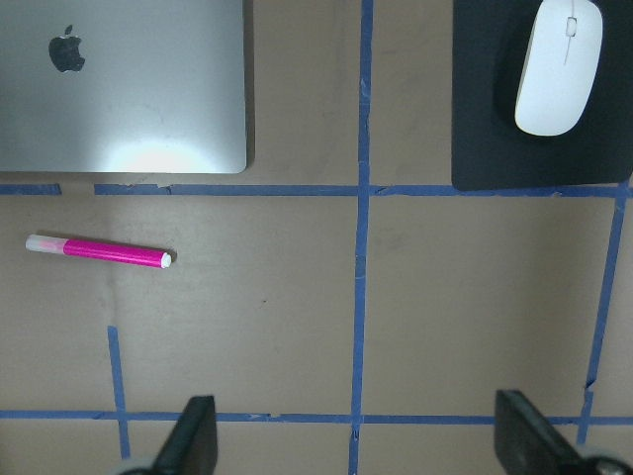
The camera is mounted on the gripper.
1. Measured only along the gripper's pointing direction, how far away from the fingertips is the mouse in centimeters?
Close to 23.3 cm.
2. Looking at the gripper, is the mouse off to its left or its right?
The answer is right.
